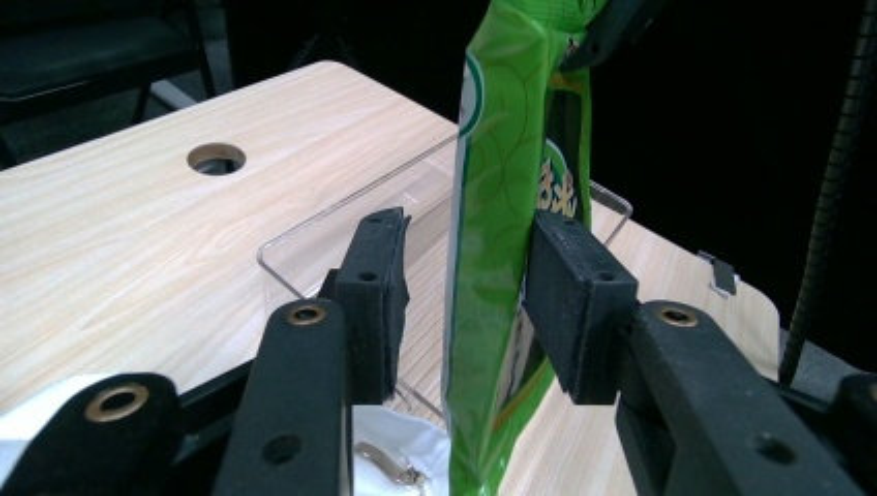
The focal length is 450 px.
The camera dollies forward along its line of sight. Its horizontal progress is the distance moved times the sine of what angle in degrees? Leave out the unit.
45
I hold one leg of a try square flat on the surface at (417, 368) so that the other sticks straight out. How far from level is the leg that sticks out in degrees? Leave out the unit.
90
